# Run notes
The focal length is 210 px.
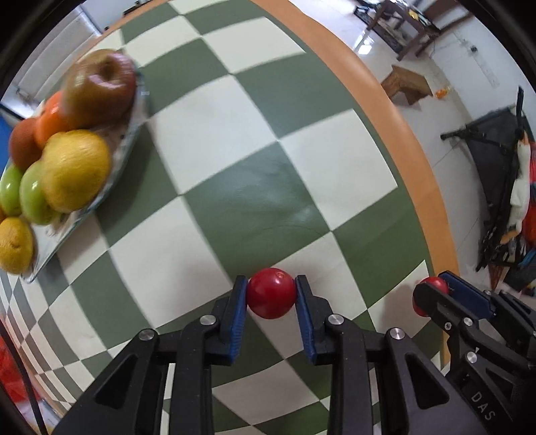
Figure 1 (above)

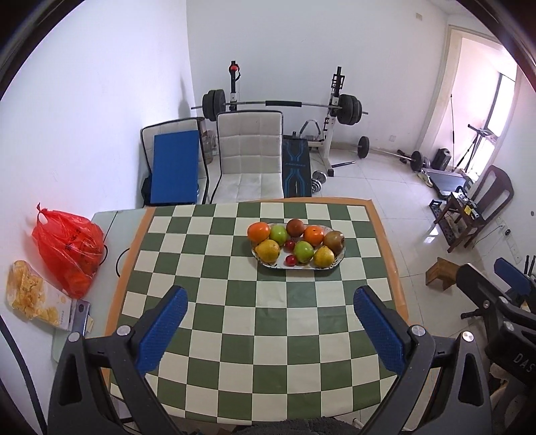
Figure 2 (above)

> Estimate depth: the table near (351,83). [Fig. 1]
16.1 cm.
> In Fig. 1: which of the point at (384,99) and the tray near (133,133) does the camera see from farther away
The point at (384,99).
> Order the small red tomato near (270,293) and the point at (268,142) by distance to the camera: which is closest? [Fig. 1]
The small red tomato near (270,293).
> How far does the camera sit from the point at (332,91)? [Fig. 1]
15.9 cm.
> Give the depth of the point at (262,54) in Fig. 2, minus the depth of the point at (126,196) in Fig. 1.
139.4 cm.
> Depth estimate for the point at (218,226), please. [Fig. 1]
15.1 cm.
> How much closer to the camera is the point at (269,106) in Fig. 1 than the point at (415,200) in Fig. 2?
174.2 cm.
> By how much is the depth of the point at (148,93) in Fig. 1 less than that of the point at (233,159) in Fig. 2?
112.6 cm.
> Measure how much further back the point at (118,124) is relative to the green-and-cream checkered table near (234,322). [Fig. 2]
31.1 cm.
